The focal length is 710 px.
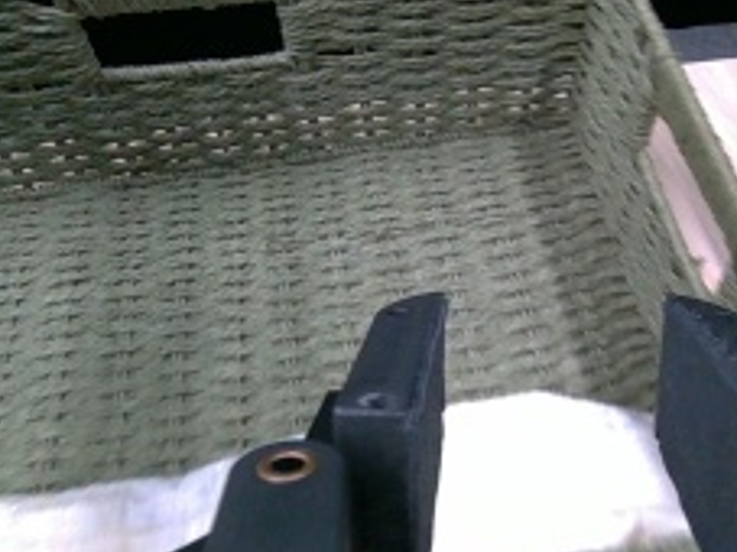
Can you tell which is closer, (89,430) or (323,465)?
(323,465)

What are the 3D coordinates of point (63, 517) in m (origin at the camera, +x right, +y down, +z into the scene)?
(-0.110, 0.089, 0.275)

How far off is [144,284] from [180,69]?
10.0cm

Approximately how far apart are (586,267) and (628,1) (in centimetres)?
12.3

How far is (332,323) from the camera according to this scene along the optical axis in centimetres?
33.3

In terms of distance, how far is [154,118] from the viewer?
35.8 centimetres

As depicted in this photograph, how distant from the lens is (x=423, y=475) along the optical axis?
0.249ft

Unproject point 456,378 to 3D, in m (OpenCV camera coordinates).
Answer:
(0.039, 0.045, 0.310)

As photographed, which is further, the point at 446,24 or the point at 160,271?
the point at 160,271

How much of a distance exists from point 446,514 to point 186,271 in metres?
0.178

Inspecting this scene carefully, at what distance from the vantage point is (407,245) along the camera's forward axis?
35.5cm

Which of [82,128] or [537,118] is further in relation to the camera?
[537,118]

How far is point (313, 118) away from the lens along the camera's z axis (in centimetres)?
37.1

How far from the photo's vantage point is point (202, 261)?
358 millimetres

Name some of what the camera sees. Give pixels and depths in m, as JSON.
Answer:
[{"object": "green woven basket", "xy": [199, 235], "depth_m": 0.368}, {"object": "white cloth", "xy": [527, 478], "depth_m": 0.254}]

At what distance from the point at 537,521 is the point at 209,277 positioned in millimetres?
193

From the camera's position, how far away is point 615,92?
311 mm

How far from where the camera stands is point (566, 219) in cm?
35.6
